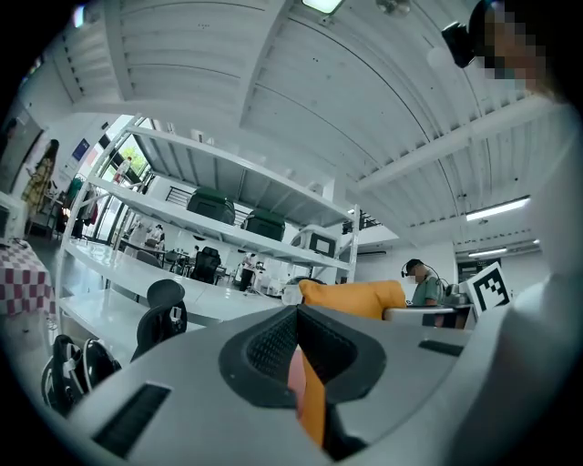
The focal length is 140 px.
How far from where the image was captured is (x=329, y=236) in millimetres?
1061

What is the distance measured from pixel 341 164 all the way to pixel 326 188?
0.44m

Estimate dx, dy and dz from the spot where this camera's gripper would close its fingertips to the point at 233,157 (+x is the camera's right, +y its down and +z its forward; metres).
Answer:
(-0.377, -0.523, 0.633)

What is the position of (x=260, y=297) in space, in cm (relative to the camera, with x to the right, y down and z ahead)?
(-28.7, 55.6, 112.6)

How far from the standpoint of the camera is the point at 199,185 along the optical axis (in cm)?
114.0

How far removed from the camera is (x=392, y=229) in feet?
8.72

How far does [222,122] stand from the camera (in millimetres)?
1288

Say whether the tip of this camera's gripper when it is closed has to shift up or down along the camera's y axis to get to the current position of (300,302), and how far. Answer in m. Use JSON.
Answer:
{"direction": "down", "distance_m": 0.445}

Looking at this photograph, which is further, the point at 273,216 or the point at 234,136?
the point at 234,136

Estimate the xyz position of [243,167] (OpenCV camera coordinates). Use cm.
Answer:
(-30.9, -41.4, 77.2)

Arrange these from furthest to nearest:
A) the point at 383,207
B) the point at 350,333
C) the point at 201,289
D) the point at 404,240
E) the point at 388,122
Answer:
the point at 404,240
the point at 383,207
the point at 388,122
the point at 201,289
the point at 350,333

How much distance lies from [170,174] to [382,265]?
5230mm

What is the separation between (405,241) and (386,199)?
1867mm

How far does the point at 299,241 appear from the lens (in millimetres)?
988

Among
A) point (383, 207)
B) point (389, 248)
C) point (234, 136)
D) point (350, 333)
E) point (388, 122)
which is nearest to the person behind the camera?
point (350, 333)

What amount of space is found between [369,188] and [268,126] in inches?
65.77

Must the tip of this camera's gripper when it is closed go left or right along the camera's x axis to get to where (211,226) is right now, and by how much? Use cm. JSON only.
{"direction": "left", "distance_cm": 42.1}

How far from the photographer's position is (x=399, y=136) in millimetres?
1147

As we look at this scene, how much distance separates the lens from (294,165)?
170.7 centimetres

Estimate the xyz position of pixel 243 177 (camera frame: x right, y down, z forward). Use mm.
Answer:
(-359, -410, 913)

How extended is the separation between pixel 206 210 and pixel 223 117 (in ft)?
4.58

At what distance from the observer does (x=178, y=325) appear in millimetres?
325

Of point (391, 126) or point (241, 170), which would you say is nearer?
point (241, 170)

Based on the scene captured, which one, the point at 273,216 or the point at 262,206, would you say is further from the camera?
the point at 262,206

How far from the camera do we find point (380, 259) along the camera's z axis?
13.261 feet

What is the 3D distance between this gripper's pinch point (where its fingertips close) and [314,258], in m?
0.78

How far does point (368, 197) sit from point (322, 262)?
73.47 inches
